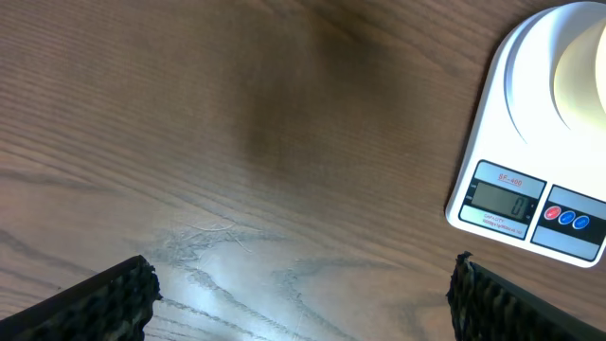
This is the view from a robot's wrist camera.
Input: Figure out the distance from the fingertips to the scale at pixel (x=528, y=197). Use meters.
Output: 0.258 metres
